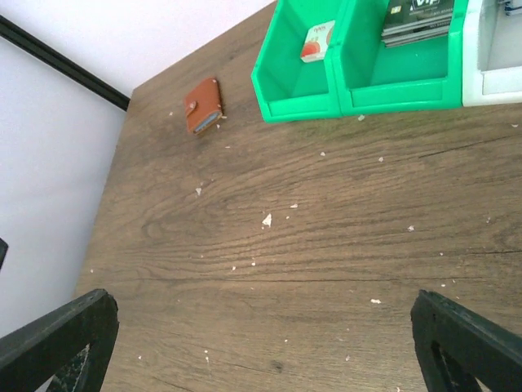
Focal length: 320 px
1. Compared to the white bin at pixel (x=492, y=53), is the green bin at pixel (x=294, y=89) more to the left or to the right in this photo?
left
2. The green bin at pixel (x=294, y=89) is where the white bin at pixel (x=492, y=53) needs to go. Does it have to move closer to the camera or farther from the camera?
farther
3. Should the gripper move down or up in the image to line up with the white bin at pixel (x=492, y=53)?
up
